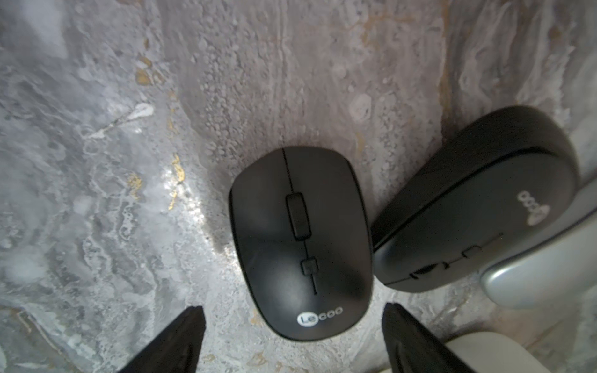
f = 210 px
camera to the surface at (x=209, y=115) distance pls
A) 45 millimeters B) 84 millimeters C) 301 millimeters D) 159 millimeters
B
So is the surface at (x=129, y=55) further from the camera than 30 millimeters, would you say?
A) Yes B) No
A
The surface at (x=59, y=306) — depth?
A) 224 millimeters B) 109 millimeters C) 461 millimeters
B
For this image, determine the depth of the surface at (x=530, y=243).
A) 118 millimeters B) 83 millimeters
A
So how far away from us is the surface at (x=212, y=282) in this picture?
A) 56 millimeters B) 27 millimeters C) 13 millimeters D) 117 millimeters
D
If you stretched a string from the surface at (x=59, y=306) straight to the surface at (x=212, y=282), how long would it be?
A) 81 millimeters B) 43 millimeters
A
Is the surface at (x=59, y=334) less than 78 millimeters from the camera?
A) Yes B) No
B
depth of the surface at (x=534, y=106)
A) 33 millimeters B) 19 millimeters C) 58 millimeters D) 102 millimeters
D
